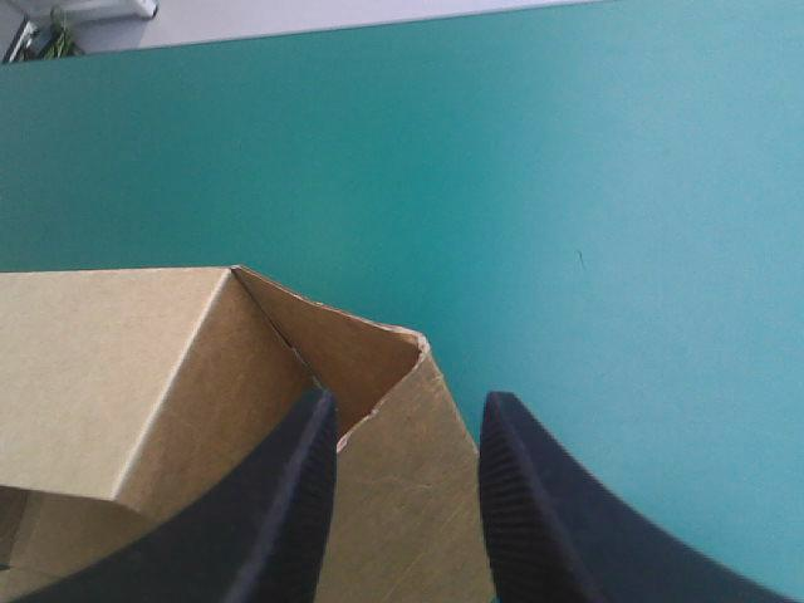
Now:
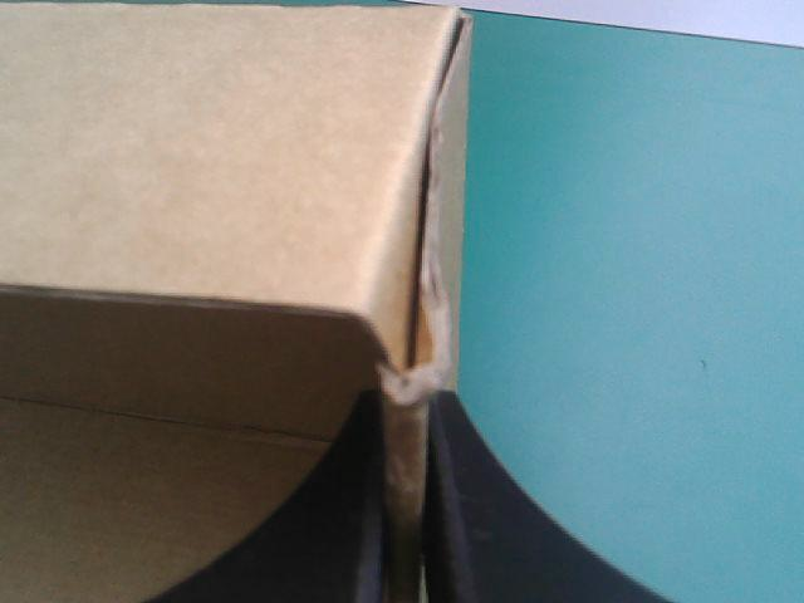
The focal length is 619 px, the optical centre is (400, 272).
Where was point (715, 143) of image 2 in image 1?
[574, 100]
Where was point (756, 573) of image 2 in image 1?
[621, 385]
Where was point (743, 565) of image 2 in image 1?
[613, 382]
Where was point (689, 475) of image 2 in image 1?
[577, 337]
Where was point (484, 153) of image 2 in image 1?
[417, 148]
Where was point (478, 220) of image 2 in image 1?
[422, 201]
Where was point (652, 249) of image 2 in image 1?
[540, 193]
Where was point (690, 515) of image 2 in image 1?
[579, 361]
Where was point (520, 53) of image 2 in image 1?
[429, 58]
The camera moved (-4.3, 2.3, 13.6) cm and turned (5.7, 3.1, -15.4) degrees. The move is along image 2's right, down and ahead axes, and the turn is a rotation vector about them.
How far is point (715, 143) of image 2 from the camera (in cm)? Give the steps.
Same point in image 1: (574, 100)
Lens distortion: small
With the camera's turn undone = (574, 100) rotated by (-5.7, -3.1, 15.4) degrees = (566, 212)
Parallax in x = 566 - 715 = -149 px
Pixels from centre = 566 - 400 = 166 px
Depth = (focal length × move right - pixels from centre × move ahead) / parallax = (619 × (-4.3) - 166 × 13.6) / (-149) = (-2661.7 - 2257.6) / (-149) = -4919.3 / (-149) = 33.0 cm
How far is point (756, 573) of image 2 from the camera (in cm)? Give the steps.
Same point in image 1: (621, 385)
Lens distortion: small
With the camera's turn undone = (621, 385) rotated by (-5.7, -3.1, 15.4) degrees = (543, 498)
Parallax in x = 543 - 756 = -213 px
Pixels from centre = 543 - 400 = 143 px
Depth = (focal length × move right - pixels from centre × move ahead) / parallax = (619 × (-4.3) - 143 × 13.6) / (-213) = (-2661.7 - 1944.8) / (-213) = -4606.5 / (-213) = 21.6 cm
